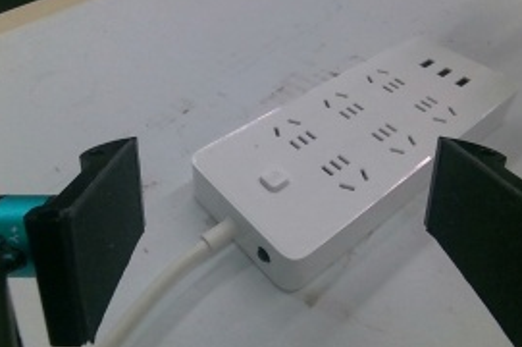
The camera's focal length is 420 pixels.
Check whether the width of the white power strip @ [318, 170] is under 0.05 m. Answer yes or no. No.
